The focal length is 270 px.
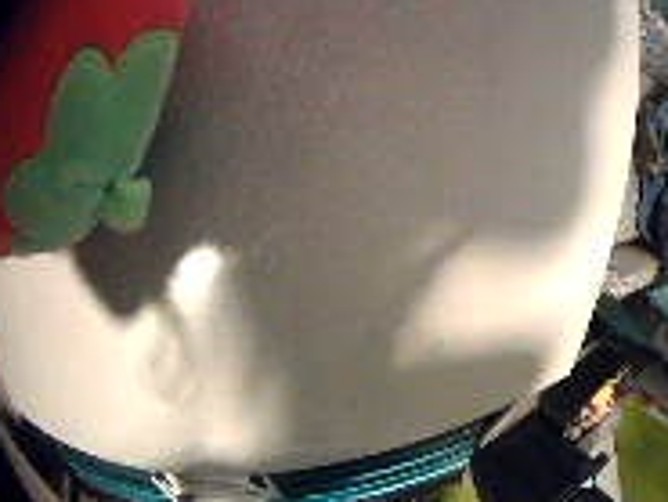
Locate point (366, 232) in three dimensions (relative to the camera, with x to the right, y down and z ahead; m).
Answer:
(0.014, -0.008, 0.120)

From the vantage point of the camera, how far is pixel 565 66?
0.096 meters

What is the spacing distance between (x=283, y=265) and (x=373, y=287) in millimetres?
42

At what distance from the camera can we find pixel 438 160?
0.112 metres

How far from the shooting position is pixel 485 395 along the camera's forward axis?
175 mm

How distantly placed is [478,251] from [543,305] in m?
0.086

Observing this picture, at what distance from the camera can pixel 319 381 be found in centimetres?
14.4

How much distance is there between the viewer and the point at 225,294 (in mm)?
122

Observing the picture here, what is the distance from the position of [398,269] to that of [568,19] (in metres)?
0.185

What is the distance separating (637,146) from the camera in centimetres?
40.0

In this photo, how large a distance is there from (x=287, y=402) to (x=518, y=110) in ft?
0.663

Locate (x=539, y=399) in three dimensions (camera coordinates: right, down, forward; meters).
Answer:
(0.641, 0.533, 0.661)

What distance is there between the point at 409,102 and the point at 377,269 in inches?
2.98

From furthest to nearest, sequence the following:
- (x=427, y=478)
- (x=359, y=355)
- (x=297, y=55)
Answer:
(x=427, y=478) → (x=359, y=355) → (x=297, y=55)

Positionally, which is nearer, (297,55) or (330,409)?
(297,55)

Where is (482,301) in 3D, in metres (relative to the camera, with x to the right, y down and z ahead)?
(0.085, 0.032, 0.142)

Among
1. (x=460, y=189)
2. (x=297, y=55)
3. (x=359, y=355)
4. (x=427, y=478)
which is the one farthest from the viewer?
(x=427, y=478)

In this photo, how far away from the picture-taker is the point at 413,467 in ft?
0.872

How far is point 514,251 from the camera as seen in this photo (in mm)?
133

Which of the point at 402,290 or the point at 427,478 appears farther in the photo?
the point at 427,478

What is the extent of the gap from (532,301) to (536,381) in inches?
4.09

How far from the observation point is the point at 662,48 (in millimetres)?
212

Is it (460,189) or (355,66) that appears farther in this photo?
(460,189)
